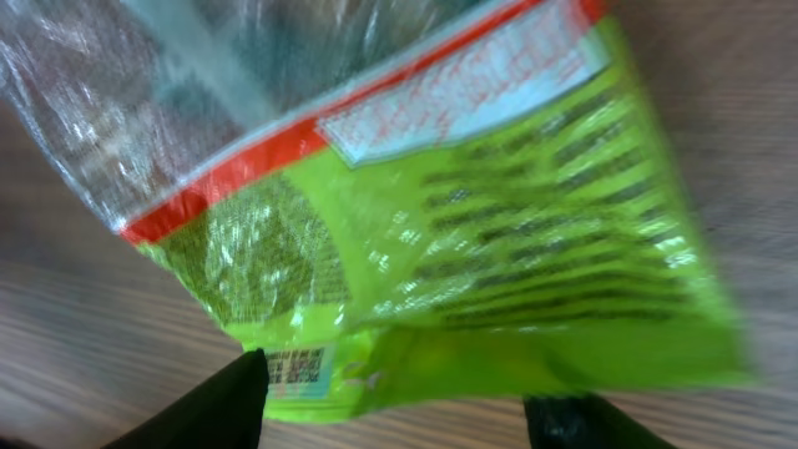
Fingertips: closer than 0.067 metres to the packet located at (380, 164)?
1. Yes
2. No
1.
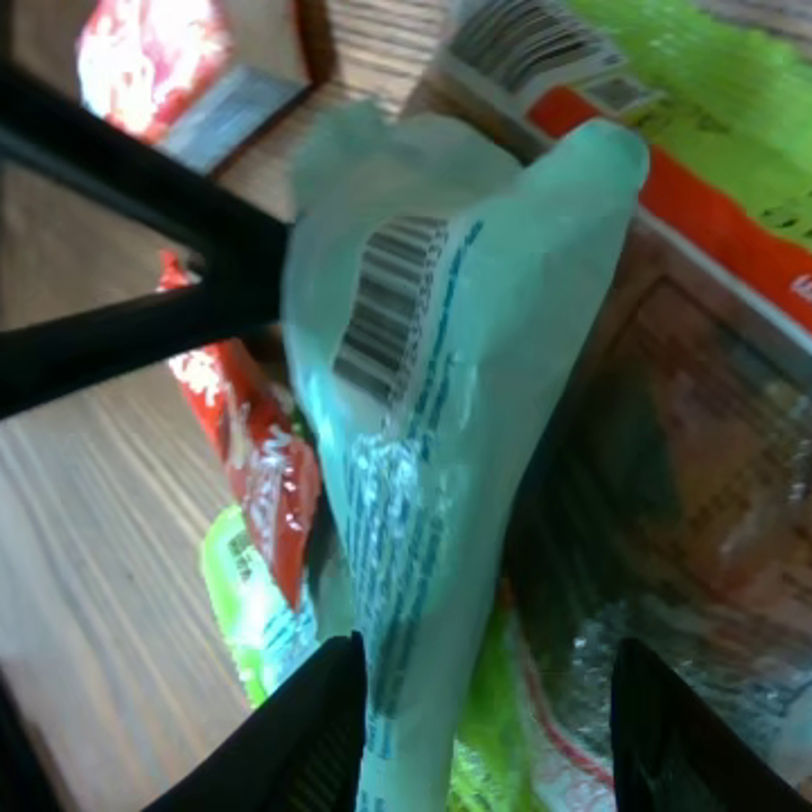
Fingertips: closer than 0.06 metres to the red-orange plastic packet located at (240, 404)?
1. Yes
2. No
2.
